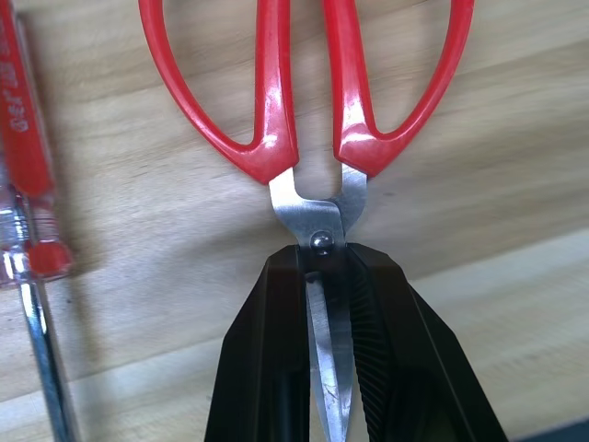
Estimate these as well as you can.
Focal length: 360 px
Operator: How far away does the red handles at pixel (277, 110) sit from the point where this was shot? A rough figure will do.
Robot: 9 cm
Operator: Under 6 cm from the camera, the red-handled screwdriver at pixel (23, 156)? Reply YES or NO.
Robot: NO
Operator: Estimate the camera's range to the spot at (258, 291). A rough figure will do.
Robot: 8 cm
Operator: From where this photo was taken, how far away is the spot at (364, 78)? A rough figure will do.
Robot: 10 cm
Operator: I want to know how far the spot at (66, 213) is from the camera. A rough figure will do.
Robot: 11 cm
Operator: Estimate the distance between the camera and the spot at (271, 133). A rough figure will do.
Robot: 10 cm
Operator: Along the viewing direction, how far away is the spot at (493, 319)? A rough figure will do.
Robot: 12 cm
